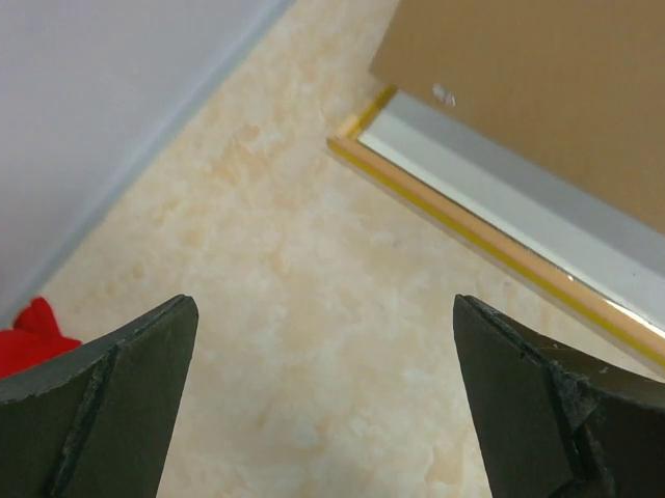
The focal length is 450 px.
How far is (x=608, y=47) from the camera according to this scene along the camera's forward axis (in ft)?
0.997

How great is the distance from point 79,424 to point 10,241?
0.526 metres

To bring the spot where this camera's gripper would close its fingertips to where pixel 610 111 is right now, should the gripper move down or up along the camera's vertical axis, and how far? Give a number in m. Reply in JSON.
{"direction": "up", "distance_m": 0.117}

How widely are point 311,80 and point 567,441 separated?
0.509 m

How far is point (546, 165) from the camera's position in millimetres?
363

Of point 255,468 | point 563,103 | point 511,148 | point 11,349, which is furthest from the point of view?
point 11,349

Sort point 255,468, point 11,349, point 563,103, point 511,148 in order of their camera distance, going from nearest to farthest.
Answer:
1. point 563,103
2. point 511,148
3. point 255,468
4. point 11,349

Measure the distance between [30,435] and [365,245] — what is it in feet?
1.291

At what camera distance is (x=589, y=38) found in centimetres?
30.9

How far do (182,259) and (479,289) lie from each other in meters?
0.311

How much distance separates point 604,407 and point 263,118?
0.505 metres

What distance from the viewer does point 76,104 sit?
0.465 metres

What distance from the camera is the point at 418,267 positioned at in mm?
432

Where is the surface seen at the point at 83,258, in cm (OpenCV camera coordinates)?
(-29.5, 1.2, 52.3)

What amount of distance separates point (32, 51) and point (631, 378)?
20.10 inches

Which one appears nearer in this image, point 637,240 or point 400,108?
point 637,240

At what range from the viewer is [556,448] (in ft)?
0.278

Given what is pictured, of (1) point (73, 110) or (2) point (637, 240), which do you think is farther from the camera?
(1) point (73, 110)

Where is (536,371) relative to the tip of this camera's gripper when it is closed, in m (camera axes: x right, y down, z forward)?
(0.045, 0.006, -0.057)

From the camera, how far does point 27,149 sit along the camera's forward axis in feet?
1.488

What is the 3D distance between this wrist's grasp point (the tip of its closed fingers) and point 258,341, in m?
0.312

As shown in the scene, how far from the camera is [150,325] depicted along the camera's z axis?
0.115 metres

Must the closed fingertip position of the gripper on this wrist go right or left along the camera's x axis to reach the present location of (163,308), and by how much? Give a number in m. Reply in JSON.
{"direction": "left", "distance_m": 0.047}

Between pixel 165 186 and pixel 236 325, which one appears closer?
pixel 236 325

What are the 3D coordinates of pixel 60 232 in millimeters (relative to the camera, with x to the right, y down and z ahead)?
(-331, -20, 535)

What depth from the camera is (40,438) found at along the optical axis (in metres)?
0.068

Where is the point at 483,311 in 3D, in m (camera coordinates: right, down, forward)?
(0.043, 0.018, 0.130)
